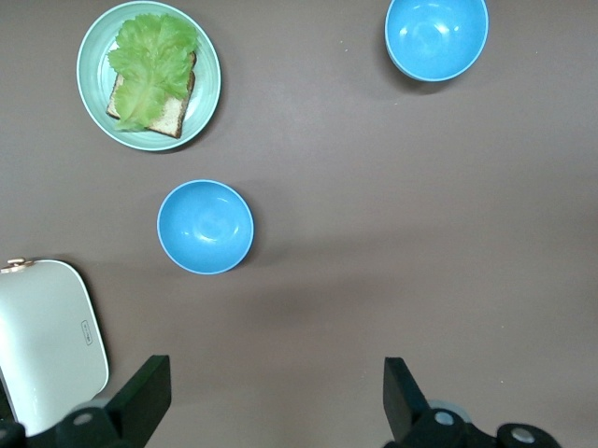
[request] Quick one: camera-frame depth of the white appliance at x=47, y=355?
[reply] around 18.1 inches
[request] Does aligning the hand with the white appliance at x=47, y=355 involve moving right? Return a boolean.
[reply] false
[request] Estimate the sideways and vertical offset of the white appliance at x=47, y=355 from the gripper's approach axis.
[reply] left by 12.5 inches and down by 5.0 inches
